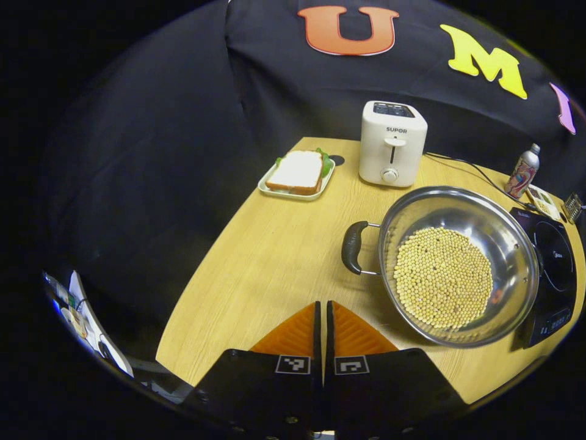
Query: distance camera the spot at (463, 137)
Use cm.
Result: 38.2cm.
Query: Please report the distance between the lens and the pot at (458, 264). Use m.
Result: 0.200m.
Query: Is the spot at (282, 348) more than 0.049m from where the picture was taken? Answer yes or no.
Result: Yes.
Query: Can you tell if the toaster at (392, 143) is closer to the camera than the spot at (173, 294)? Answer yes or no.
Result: Yes.
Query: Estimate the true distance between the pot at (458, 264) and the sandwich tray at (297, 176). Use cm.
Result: 31.5cm.
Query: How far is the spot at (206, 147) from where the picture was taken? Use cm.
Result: 50.9cm.
